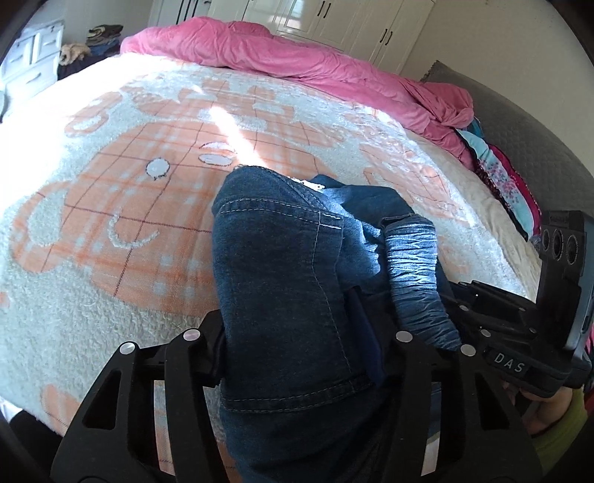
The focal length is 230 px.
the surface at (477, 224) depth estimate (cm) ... 36.0
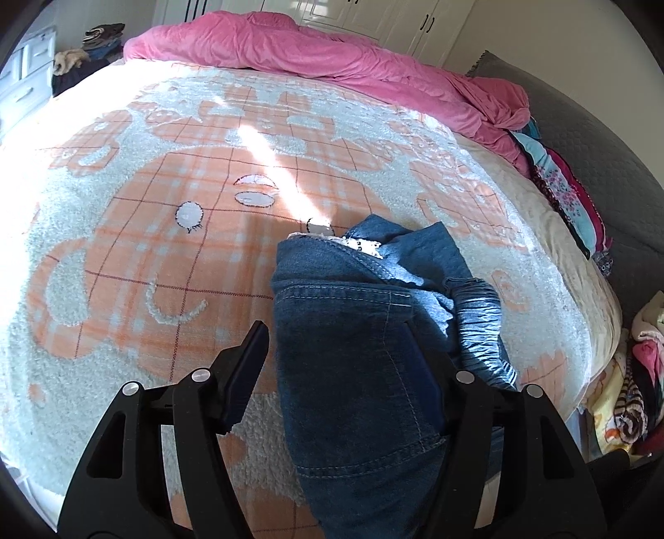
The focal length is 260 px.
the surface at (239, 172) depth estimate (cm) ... 23.5
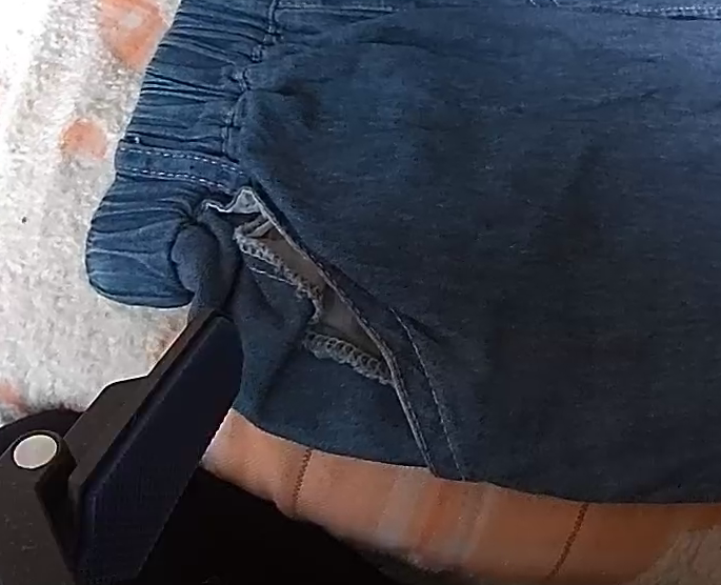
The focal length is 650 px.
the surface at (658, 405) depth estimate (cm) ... 14.8
